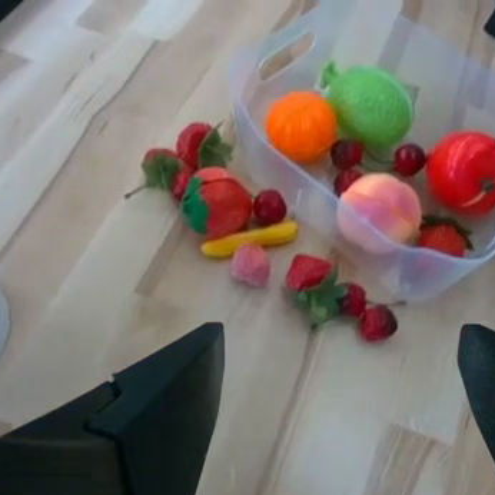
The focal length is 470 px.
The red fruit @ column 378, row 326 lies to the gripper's right.
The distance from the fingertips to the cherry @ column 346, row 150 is 253mm.
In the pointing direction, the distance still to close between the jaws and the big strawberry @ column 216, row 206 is 191mm.
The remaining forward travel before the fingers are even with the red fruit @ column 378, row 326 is 162mm.
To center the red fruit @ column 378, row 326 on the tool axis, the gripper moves 37mm right and 81mm down.
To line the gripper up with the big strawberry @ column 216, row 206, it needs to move 64mm left.
